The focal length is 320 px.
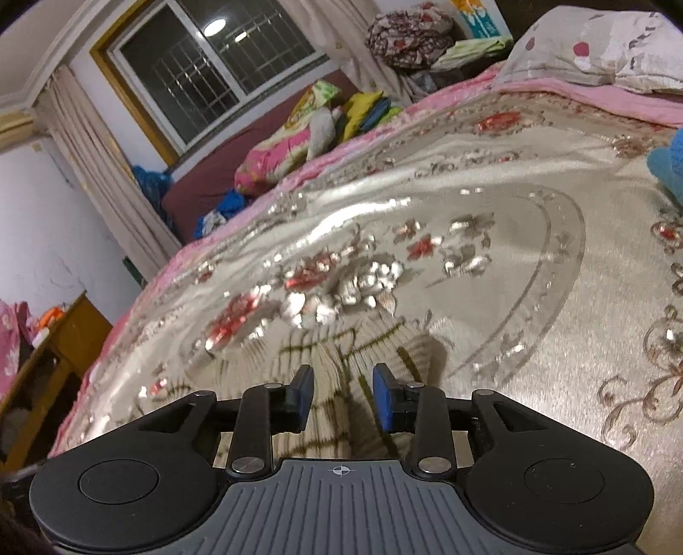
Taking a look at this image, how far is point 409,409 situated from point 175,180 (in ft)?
8.159

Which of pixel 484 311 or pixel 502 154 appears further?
pixel 502 154

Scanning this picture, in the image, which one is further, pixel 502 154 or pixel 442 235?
pixel 502 154

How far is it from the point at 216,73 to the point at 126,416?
2370 millimetres

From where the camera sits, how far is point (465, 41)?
1069 millimetres

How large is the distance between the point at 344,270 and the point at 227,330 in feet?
0.577

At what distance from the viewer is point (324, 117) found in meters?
1.415

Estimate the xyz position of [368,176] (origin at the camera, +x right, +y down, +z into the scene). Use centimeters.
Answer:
(4.4, -21.3, 53.9)

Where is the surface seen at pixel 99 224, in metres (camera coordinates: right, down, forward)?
(-1.919, -0.562, 1.915)

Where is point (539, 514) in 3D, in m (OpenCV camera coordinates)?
(0.034, 0.038, 0.038)

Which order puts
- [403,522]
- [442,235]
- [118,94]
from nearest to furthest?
1. [403,522]
2. [442,235]
3. [118,94]

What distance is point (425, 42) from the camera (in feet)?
4.005

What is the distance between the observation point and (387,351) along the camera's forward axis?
0.203 metres

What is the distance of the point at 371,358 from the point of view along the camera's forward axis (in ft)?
0.678

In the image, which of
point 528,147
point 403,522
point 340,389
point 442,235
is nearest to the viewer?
point 403,522

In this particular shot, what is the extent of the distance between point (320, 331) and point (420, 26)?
1.708m

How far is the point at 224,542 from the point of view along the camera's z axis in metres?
0.034

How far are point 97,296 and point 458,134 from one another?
2341 mm

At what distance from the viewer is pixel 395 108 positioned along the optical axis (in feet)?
4.717

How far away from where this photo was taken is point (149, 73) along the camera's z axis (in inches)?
66.29

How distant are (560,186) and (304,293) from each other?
0.304m

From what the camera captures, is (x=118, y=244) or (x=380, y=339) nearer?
(x=380, y=339)

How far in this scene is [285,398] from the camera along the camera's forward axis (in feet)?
0.312
